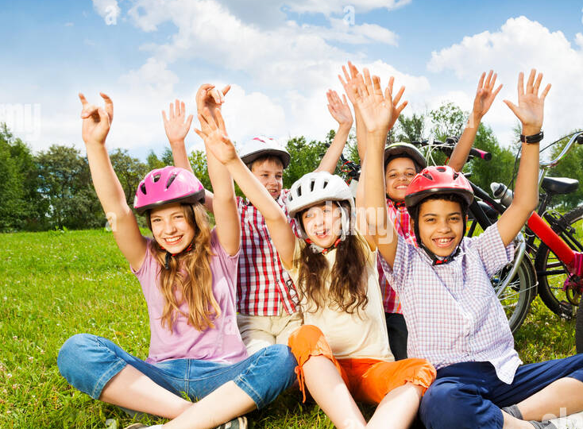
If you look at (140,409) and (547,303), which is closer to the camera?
(140,409)

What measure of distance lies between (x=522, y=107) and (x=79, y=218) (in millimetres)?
66081

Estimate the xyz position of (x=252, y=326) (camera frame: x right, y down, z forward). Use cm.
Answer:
(-27, 78, 390)

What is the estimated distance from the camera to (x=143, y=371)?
347 cm

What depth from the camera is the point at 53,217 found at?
65328 millimetres

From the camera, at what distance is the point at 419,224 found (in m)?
3.38

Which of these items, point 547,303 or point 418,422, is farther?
point 547,303

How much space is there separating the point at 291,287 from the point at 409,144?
5.36ft

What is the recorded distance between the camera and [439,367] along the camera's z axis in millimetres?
3116

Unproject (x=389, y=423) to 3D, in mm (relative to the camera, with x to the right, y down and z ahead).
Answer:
(480, 1021, 2646)

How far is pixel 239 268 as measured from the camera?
3.99 m

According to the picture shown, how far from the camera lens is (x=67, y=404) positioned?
3.81m

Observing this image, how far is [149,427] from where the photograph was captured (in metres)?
3.19

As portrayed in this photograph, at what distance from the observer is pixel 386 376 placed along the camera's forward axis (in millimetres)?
3110

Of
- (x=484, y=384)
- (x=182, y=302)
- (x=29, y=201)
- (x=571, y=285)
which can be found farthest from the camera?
(x=29, y=201)

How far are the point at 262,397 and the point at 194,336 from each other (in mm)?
668

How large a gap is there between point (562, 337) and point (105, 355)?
3888 millimetres

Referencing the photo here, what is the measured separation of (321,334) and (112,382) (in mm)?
1258

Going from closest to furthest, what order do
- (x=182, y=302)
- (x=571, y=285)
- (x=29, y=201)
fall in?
(x=182, y=302), (x=571, y=285), (x=29, y=201)

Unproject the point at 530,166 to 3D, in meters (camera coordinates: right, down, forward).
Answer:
(1.48, -0.30, 3.38)

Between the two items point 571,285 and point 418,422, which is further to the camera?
point 571,285

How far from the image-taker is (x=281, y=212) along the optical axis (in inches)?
133

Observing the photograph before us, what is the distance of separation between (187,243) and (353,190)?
4.98 ft
